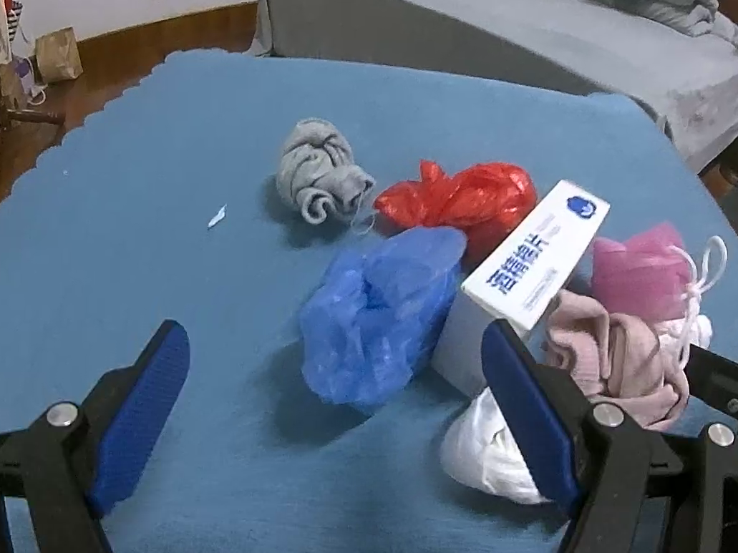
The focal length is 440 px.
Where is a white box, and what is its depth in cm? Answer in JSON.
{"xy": [536, 264], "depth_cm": 15.6}
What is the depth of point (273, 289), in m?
0.221
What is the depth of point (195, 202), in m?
0.277
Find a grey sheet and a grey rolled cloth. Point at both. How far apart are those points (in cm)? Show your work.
Grey sheet: pixel (512, 23), depth ≈ 88.3 cm
Grey rolled cloth: pixel (318, 172), depth ≈ 24.0 cm
Offset across the image ≈ 58.1 cm
Depth offset = 88.3 − 24.0 = 64.3 cm
Straight-line distance = √(offset across the image² + depth offset²) = √(58.1² + 64.3²) = 86.7 cm
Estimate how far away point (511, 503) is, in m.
0.132
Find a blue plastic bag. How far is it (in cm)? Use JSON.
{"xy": [376, 317], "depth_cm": 13.7}
